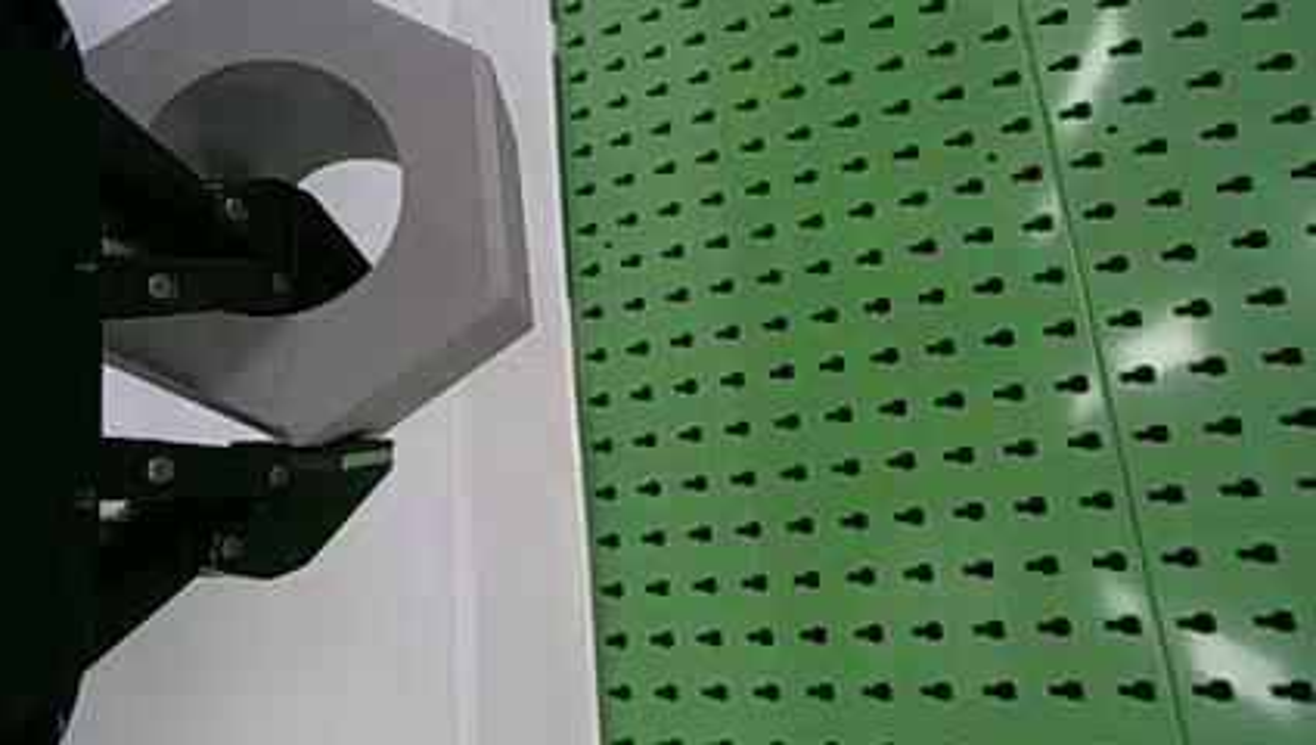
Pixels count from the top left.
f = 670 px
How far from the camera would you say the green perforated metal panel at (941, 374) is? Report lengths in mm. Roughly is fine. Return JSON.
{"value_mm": 610}
